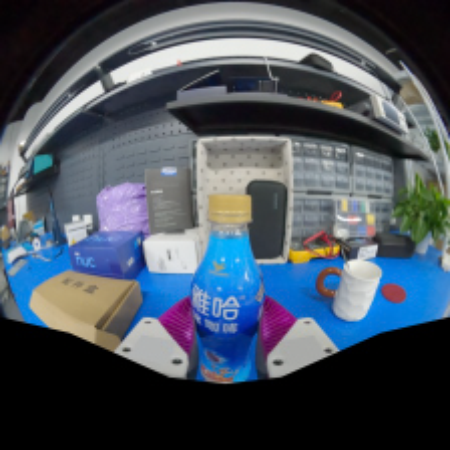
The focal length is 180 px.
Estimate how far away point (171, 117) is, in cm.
64.5
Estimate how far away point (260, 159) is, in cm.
49.5
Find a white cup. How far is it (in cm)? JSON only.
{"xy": [356, 290], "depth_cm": 20.5}
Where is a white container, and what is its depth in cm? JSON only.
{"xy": [171, 252], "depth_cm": 43.7}
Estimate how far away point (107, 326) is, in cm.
17.4
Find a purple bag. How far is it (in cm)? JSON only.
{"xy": [123, 205], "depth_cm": 49.3}
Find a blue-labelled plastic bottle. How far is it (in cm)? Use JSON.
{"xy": [226, 302], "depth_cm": 9.4}
